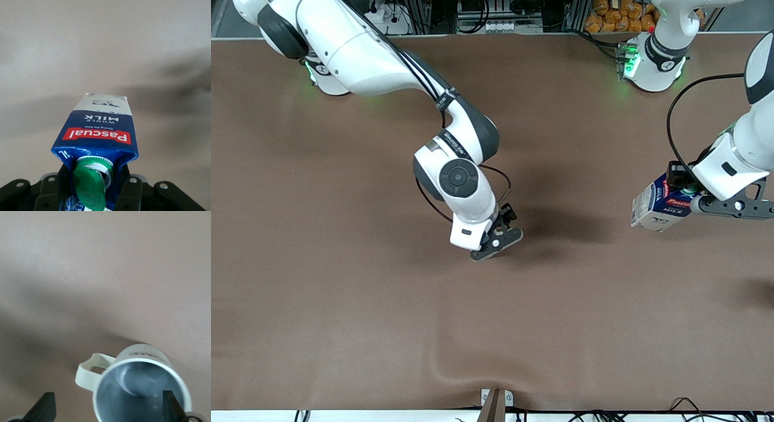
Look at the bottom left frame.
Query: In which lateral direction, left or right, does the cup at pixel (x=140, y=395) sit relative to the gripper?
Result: That's right.
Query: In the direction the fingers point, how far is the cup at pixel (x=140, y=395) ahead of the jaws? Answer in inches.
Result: 2.9 inches along the approach axis.
